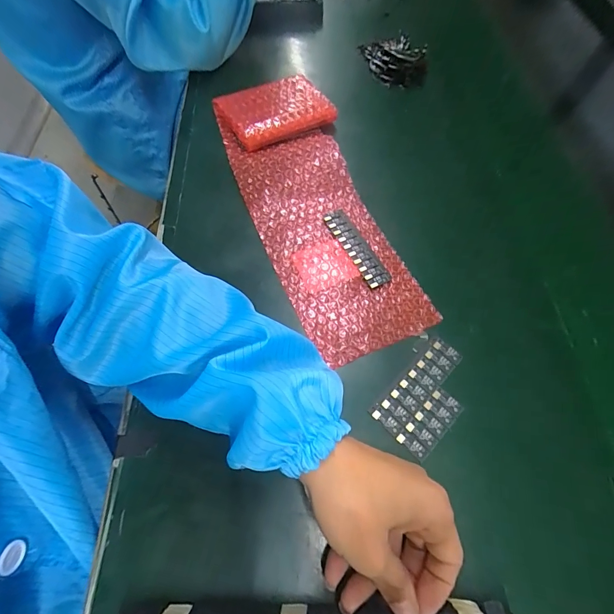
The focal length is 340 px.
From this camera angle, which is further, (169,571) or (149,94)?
(149,94)

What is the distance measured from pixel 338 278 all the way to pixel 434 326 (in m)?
0.099

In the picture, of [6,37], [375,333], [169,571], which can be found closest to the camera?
[169,571]

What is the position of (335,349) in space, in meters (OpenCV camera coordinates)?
(0.025, 0.037, 0.296)

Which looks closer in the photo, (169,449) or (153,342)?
(153,342)

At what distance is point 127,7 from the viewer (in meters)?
0.400

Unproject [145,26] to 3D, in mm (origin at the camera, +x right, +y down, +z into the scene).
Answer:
(-202, -351, 413)

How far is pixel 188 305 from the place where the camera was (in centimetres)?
23.8

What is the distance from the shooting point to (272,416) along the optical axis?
0.184 metres

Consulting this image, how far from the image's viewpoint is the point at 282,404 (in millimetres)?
190

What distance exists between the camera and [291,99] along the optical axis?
40.8cm

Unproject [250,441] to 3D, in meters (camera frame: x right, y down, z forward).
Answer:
(-0.031, 0.073, 0.184)

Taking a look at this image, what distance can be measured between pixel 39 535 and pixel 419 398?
30.6cm

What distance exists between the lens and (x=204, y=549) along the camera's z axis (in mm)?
241

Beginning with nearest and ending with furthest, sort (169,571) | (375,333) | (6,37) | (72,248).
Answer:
(72,248) < (169,571) < (375,333) < (6,37)

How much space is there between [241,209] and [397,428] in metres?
0.268

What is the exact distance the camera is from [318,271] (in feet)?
1.092

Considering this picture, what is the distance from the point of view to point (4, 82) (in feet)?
2.546

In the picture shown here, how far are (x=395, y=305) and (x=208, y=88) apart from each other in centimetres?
41.9

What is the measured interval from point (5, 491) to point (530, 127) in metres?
1.527

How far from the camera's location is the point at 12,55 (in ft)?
1.726

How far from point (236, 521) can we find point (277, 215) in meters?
0.280
